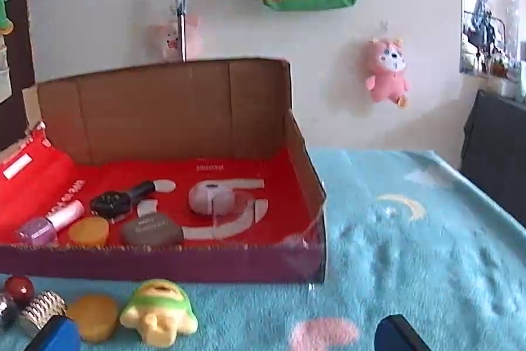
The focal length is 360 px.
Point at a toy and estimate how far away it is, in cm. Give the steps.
Position in the image: (158, 309)
Endpoints: (134, 292), (186, 334)
Size in the image = √((186 − 134)² + (334 − 292)²) = 67 px
Physical size ≈ 4.1 cm
Distance = focal length × physical size / size in the image = 360 × 4.1 / 67 = 22.0 cm
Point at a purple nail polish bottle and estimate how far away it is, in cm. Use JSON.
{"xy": [38, 233], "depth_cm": 30.1}
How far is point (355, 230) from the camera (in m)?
0.322
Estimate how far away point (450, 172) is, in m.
0.425
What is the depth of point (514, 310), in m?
0.203
